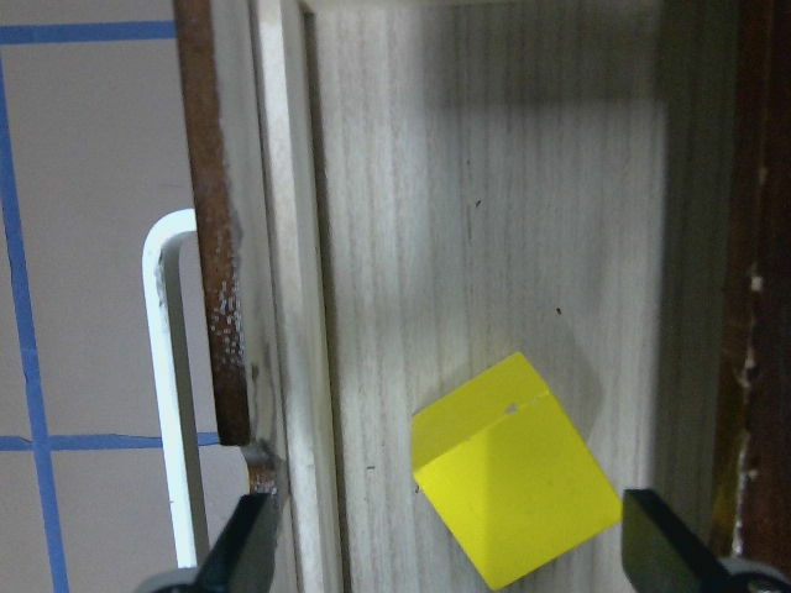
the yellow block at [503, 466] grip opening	5cm
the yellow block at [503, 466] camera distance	19cm
